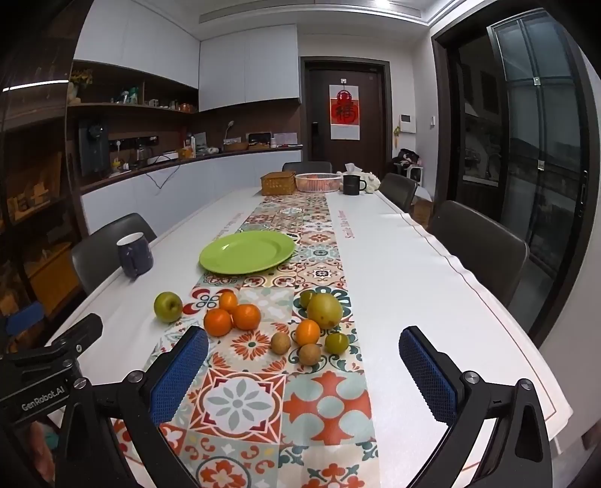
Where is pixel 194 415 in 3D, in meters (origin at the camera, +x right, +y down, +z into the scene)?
(-0.119, 0.170, 0.188)

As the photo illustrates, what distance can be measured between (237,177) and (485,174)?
292.3cm

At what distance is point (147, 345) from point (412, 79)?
2985 mm

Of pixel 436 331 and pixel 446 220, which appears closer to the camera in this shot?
pixel 436 331

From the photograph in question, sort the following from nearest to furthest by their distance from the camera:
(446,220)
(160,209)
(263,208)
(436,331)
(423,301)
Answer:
(436,331), (423,301), (446,220), (263,208), (160,209)

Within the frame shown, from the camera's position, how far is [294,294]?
15.43 inches

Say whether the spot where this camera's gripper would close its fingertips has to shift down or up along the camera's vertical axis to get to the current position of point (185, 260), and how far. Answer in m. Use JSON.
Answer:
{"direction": "up", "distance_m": 0.031}

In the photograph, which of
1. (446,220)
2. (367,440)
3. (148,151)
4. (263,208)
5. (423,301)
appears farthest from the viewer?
(148,151)

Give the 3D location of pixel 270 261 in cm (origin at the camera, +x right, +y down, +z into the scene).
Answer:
(-6.8, 0.6, 47.1)

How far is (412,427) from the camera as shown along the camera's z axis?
170 mm

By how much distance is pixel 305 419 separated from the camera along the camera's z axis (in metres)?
0.19

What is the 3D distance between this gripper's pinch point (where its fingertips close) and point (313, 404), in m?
0.14

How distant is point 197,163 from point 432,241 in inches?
75.03

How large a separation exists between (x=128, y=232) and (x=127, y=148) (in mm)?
1281

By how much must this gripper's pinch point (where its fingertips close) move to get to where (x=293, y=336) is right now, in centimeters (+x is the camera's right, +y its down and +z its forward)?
(-1.6, 7.0, 17.4)

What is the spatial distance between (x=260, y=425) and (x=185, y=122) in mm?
2829

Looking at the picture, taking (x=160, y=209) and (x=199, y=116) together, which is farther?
(x=199, y=116)

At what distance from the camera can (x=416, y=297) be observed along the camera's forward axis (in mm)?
367

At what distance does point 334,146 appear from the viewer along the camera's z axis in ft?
7.87

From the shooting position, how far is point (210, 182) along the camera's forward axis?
2051 mm

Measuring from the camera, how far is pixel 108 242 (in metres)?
0.52

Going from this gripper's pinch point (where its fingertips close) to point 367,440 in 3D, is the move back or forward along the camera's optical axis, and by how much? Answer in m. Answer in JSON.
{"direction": "forward", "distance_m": 0.036}

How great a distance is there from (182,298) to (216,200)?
866mm

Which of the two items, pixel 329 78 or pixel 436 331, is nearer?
pixel 436 331

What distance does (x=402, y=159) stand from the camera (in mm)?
2081

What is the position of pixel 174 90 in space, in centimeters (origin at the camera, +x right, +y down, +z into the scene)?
(-123.0, -160.0, 150.3)

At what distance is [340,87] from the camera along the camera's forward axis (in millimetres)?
2067
